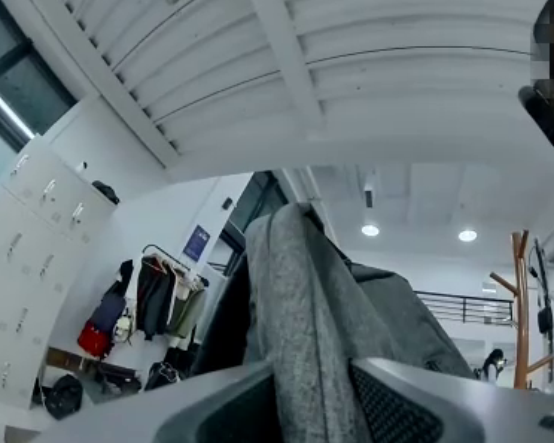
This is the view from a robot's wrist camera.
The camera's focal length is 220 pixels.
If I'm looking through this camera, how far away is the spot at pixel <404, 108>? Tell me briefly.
It's about 1.48 m away.
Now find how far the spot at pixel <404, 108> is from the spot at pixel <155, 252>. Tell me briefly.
3.04 m or so.
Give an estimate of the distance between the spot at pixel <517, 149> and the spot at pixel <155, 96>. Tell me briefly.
About 3.47 m apart.
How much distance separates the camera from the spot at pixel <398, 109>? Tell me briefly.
I'd say 1.52 m.
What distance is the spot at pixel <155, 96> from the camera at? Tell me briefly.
2.27 m, roughly.
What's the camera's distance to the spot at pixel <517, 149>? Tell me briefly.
Somewhere near 1.19 m.
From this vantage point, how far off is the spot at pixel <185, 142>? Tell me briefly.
Close to 2.74 m.
